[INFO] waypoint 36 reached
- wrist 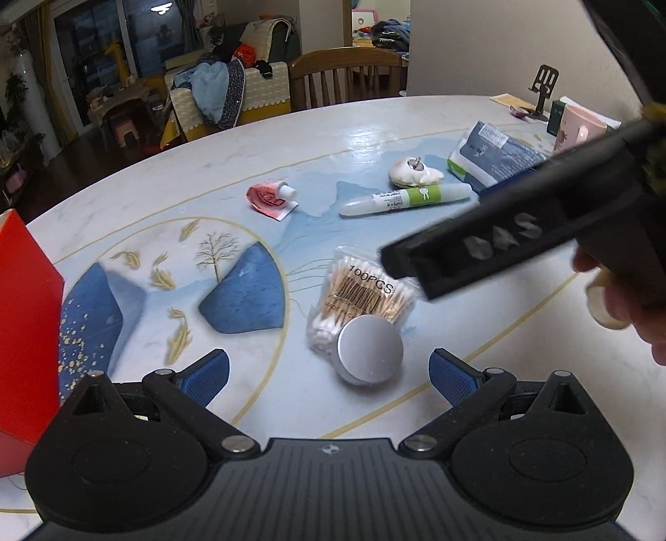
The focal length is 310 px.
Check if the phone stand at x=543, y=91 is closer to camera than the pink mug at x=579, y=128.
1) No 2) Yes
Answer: 1)
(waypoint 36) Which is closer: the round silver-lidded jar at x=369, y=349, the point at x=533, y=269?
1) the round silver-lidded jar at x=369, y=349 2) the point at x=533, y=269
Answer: 1)
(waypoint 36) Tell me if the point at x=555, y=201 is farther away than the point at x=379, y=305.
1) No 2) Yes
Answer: 1)
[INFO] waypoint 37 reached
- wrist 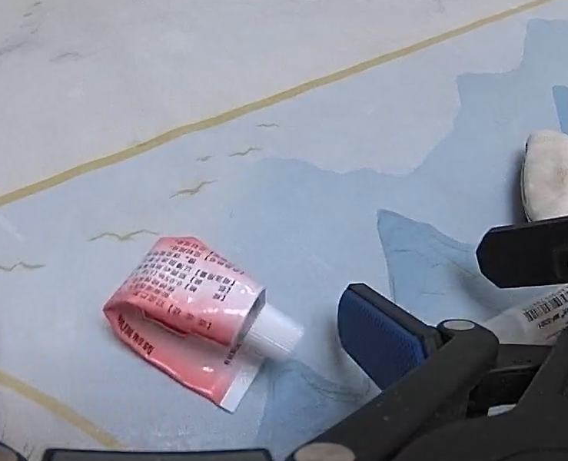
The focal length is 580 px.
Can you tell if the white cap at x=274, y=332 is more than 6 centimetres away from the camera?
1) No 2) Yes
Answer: 2)
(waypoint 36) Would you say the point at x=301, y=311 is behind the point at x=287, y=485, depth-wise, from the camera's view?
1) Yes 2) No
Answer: 1)
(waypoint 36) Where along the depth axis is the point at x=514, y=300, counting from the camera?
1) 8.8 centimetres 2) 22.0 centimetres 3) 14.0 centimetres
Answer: 2)
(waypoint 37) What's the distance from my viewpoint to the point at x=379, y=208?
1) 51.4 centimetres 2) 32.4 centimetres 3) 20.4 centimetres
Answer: 3)
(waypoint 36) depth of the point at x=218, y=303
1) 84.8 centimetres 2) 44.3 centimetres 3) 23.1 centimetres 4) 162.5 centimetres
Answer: 3)
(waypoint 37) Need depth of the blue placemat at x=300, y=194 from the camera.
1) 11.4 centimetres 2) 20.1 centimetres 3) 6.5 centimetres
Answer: 2)
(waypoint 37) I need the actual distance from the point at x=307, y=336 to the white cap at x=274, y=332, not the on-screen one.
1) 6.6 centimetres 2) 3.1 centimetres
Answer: 2)
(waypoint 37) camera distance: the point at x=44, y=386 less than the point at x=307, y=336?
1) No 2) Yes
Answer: 2)
